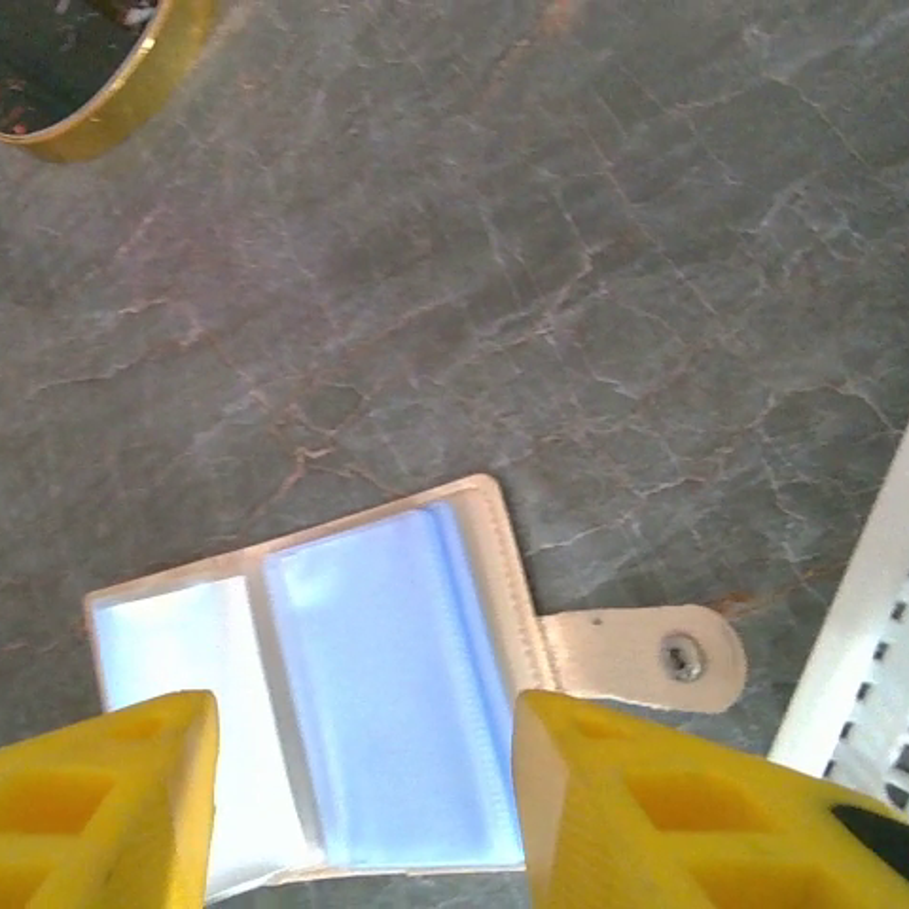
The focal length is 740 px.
fingers to the white perforated basket at pixel (889, 663) how far
A: 5.2 inches
B: 3.3 inches
-> A
